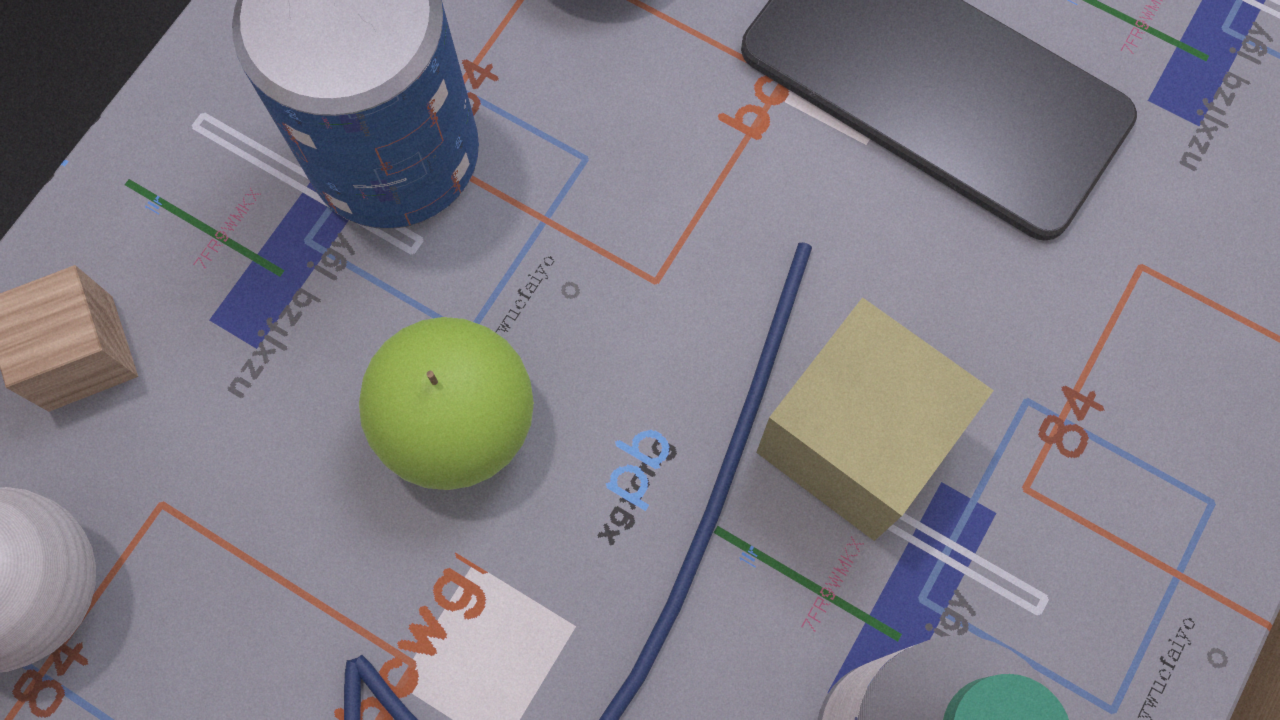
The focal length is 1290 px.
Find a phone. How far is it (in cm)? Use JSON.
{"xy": [951, 99], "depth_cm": 55.2}
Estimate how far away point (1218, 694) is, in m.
0.49
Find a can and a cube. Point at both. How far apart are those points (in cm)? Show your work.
Can: at (364, 101), depth ≈ 44.2 cm
Cube: at (871, 419), depth ≈ 46.1 cm
Gap in the image plane ≈ 20.8 cm
Depth gap = 46.1 - 44.2 = 1.9 cm
Total distance = √(gap in the image plane² + depth gap²) = √(20.8² + 1.9²) = 20.9 cm
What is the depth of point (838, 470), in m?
0.46
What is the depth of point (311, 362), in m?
0.53
